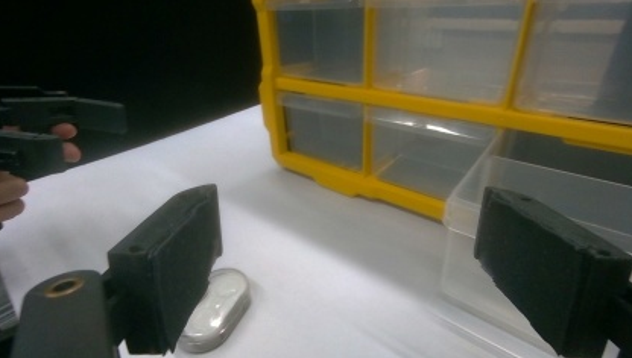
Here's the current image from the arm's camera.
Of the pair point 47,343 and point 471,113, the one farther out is point 471,113.
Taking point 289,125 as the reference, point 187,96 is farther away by 6.9 in.
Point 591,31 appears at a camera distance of 7.8 in.
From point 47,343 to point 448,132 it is 10.7 in.
